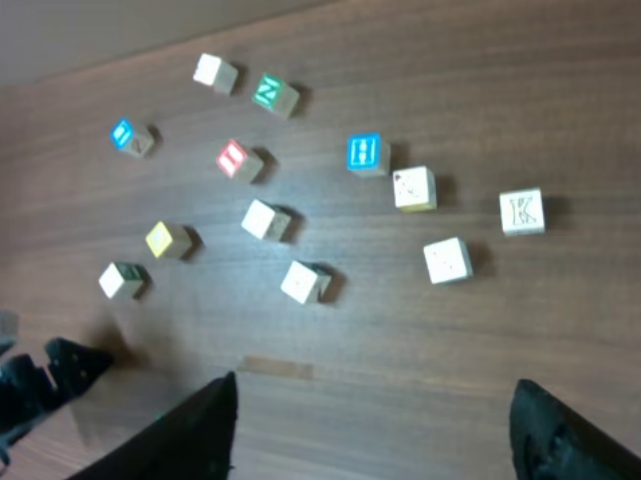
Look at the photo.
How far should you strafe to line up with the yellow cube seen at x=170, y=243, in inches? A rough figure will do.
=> Roughly 9 inches left for the yellow cube seen at x=170, y=243.
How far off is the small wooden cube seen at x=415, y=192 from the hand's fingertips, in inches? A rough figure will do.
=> It's 11 inches.
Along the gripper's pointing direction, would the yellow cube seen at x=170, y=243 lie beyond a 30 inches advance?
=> No.
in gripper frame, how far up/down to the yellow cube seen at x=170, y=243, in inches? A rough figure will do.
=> For the arm to point straight at the yellow cube seen at x=170, y=243, its up/down shift in the end effector's frame is 5 inches down.
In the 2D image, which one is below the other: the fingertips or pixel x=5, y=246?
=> In the 2D image, the fingertips are below pixel x=5, y=246.
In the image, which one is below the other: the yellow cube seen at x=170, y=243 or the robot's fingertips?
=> In the image, the robot's fingertips are below the yellow cube seen at x=170, y=243.
